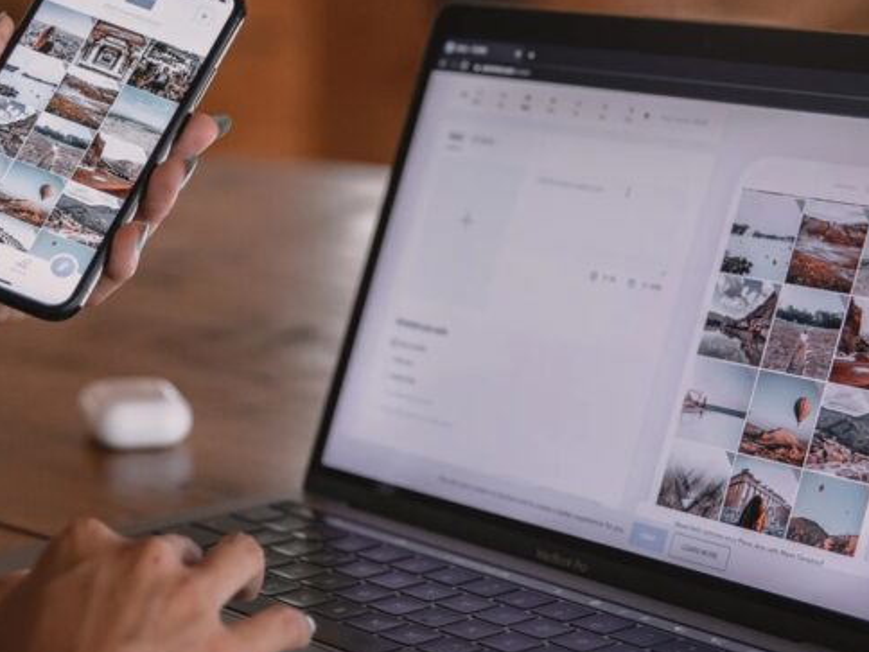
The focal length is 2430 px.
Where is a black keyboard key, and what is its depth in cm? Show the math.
Location: (352, 640)
Endpoints: (316, 631), (392, 651)
Size in the image = √((392 - 316)² + (651 - 631)²) = 79 px
True size ≈ 1.6 cm
Depth = focal length × true size / size in the image = 2430 × 1.6 / 79 = 49.2 cm
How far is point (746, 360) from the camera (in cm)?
52.8
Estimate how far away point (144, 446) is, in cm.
64.2
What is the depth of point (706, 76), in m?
0.554
